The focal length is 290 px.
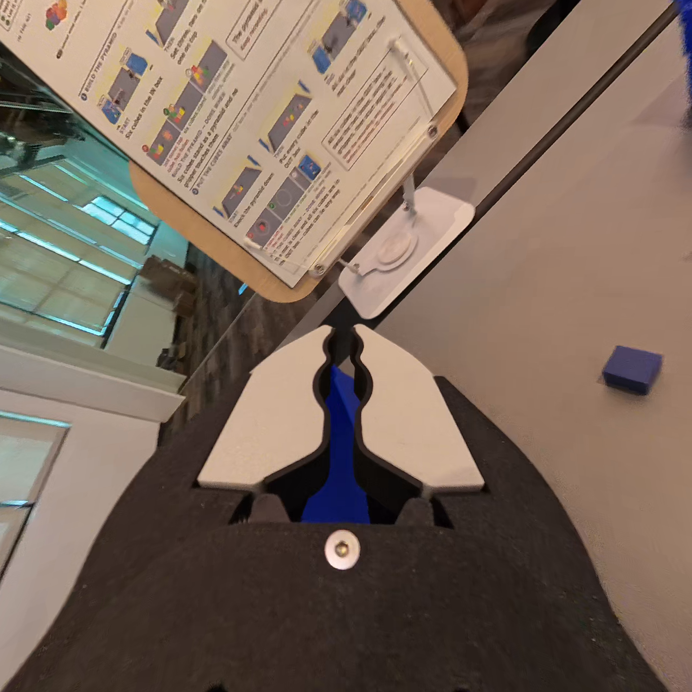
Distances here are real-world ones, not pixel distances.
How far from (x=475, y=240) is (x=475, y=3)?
117.92 inches

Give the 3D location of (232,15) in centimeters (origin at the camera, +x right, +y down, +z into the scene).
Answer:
(-10.6, -31.0, 27.2)

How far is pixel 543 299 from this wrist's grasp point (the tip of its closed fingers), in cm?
26.0

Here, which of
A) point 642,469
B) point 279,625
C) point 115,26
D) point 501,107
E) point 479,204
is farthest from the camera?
point 501,107

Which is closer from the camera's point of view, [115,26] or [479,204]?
[115,26]

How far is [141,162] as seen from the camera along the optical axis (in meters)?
0.308

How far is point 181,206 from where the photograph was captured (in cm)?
32.9

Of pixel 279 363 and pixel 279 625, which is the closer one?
pixel 279 625

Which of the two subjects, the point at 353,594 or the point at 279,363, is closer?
the point at 353,594

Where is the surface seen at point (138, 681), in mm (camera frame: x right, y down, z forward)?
(-26, 42, 36)

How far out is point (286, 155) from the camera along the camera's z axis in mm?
318

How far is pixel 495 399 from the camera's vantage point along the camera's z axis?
29.1 cm

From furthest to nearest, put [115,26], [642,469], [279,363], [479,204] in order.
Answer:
[479,204] > [115,26] > [642,469] > [279,363]

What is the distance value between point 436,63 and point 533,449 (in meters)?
0.390

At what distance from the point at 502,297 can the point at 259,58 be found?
0.350 m

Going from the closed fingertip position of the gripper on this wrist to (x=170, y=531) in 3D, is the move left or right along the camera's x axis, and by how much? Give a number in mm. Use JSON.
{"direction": "left", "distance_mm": 32}

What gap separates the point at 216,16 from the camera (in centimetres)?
27.2

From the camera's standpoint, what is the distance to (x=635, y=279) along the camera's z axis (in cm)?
25.4

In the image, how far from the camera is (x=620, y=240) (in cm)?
27.4

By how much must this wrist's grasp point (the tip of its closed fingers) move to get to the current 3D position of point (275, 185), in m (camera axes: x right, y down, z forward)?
(-0.078, -0.174, 0.183)

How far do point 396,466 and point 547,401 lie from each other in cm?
25.9

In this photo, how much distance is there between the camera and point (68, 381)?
2.548 metres

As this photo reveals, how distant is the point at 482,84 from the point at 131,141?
223.8 centimetres

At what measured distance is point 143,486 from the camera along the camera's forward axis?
0.204 feet

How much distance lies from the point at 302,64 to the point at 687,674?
537mm

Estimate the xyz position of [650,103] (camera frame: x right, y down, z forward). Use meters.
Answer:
(0.323, -0.257, 0.308)

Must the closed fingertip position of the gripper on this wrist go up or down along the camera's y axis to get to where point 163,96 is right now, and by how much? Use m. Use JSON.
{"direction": "up", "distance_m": 0.242}
